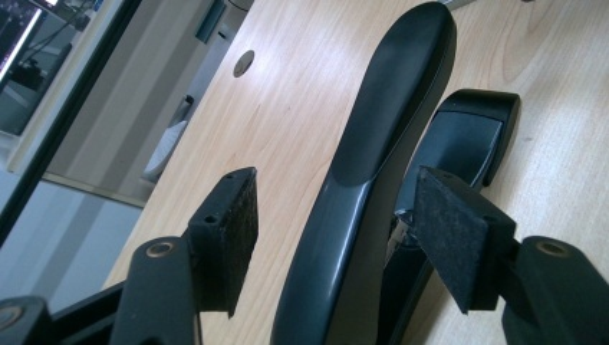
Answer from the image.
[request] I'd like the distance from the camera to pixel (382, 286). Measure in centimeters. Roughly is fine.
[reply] 19
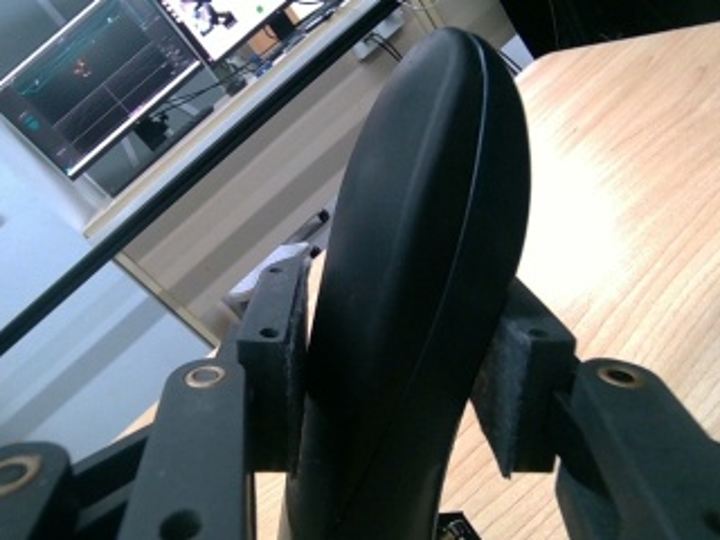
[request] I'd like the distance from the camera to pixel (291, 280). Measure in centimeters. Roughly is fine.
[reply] 10
